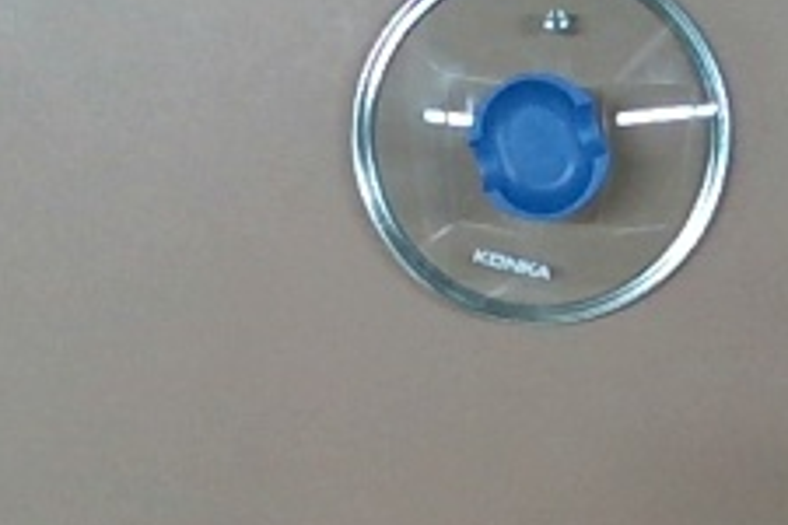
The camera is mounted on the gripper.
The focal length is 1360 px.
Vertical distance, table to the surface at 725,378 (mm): 0
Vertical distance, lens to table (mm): 636
